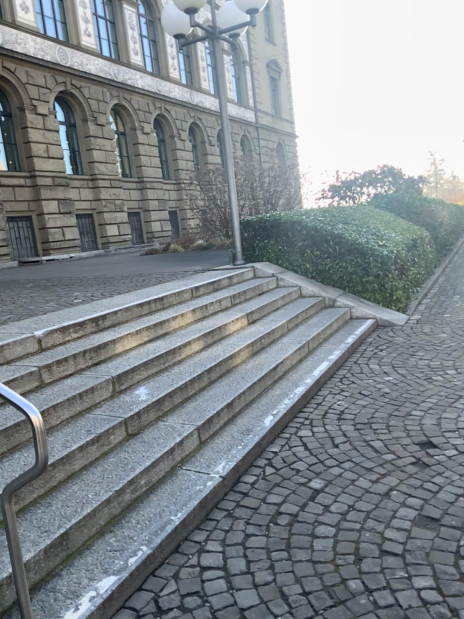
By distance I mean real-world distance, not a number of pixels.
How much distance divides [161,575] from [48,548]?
508 millimetres

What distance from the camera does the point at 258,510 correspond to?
2729 mm

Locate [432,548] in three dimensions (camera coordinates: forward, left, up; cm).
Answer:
(230, -91, -110)

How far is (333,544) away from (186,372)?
77.1 inches

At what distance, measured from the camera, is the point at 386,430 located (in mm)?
3551

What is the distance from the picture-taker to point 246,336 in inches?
190

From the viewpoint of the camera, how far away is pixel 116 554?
2.31 metres

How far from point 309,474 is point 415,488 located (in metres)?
0.60

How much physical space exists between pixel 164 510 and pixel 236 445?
2.59ft

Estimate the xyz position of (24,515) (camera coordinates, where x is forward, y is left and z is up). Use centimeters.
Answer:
(240, 97, -100)

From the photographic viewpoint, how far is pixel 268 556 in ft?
7.72

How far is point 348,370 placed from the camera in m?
4.85

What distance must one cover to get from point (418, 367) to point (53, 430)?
330 cm

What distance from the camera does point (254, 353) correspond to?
15.9ft

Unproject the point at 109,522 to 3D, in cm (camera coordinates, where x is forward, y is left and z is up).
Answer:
(254, 61, -109)

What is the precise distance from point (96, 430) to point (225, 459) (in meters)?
0.79

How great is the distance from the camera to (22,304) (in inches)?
188

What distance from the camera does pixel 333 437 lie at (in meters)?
3.51
